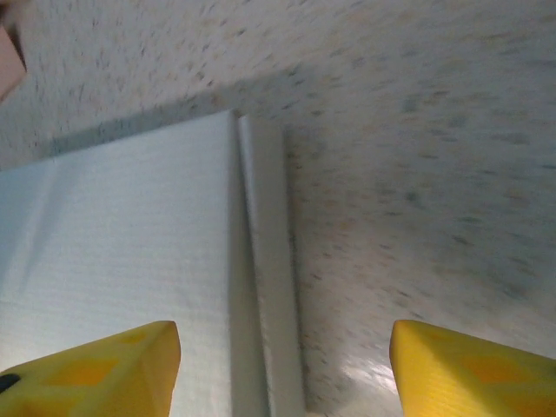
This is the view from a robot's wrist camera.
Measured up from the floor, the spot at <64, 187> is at 1.6 cm.
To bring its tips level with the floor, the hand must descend 4.7 cm.
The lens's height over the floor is 12.5 cm.
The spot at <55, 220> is 2.0 cm above the floor.
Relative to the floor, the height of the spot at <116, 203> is 1.5 cm.
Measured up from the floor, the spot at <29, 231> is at 2.4 cm.
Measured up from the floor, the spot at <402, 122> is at 0.0 cm.
